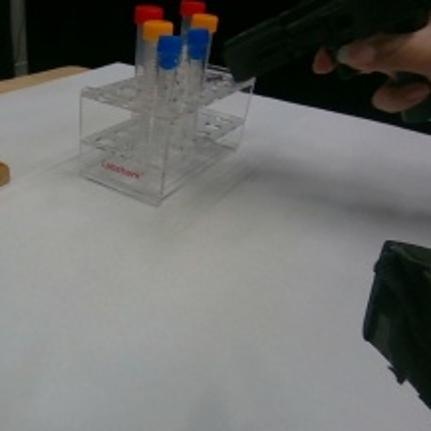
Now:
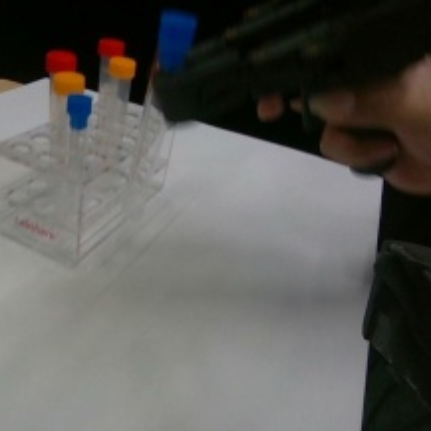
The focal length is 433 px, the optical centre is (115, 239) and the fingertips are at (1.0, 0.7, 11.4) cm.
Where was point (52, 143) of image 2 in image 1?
[138, 92]
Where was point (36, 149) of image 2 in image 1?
[125, 96]
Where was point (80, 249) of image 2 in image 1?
[164, 190]
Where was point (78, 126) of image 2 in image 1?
[167, 65]
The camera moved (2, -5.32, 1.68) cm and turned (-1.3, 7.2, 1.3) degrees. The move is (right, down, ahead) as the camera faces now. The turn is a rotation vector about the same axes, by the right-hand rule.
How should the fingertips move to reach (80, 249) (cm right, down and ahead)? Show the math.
Match in image 1: (164, 190)
Lens distortion: small
Corrected for the turn = (164, 190) rotated by (1.3, -7.2, -1.3) degrees = (108, 180)
Disparity in y = 180 - 249 = -69 px
Pixels from centre = 180 - 239 = -59 px
Depth = (focal length * move down - pixels from centre * move ahead) / disparity = (433 * (-5.32) - (-59) * 1.68) / (-69) = (-2303.56 - (-99.12)) / (-69) = -2204.44 / (-69) = 31.9 cm
Right of the camera = (x - centre x) * depth / focal length = (80 - 115) * 31.9 / 433 = -2.6 cm
Down from the camera = (y - centre y) * depth / focal length = (249 - 239) * 31.9 / 433 = 0.7 cm
From the fingertips = (right, down, depth) - fingertips = (-2.6, 0.7, 31.9) - (1.0, 0.7, 11.4) = (-3.6, 0.0, 20.5) cm
Between the fingers? no
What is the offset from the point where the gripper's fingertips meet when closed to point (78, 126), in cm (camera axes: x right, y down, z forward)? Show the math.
Match in image 1: (167, 65)
Lens distortion: small
Corrected for the turn = (167, 65) rotated by (1.3, -7.2, -1.3) degrees = (108, 54)
Disparity in y = 54 - 126 = -72 px
Pixels from centre = 54 - 239 = -185 px
Depth = (focal length * move down - pixels from centre * move ahead) / disparity = (433 * (-5.32) - (-185) * 1.68) / (-72) = (-2303.56 - (-310.8)) / (-72) = -1992.76 / (-72) = 27.7 cm
Right of the camera = (x - centre x) * depth / focal length = (78 - 115) * 27.7 / 433 = -2.4 cm
Down from the camera = (y - centre y) * depth / focal length = (126 - 239) * 27.7 / 433 = -7.2 cm
From the fingertips = (right, down, depth) - fingertips = (-2.4, -7.2, 27.7) - (1.0, 0.7, 11.4) = (-3.4, -7.9, 16.3) cm
Between the fingers? no
